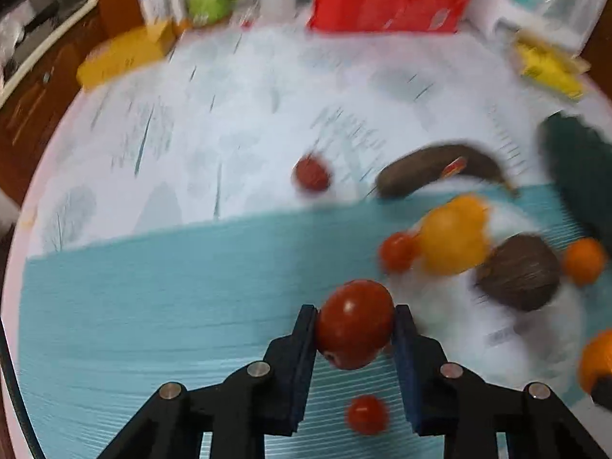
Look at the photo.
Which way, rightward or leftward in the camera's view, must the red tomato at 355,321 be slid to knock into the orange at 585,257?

rightward

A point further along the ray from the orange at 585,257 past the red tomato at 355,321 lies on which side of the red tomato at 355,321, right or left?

left

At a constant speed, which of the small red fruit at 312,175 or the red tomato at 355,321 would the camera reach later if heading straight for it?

the small red fruit

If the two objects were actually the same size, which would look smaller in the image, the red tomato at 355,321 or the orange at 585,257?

the orange

